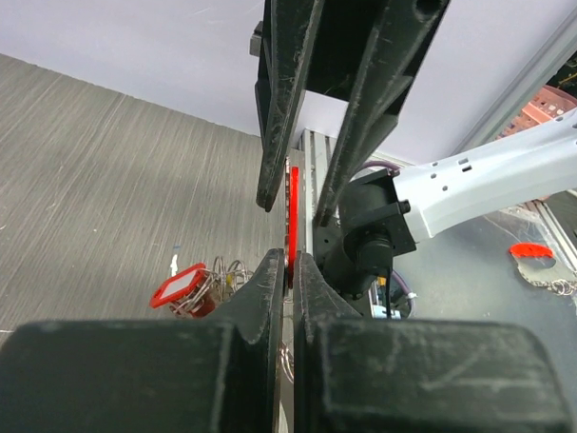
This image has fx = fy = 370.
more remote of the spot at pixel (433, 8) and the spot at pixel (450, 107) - the spot at pixel (450, 107)
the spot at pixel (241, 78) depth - 60.7 cm
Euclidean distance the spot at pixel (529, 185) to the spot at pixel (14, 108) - 58.2 cm
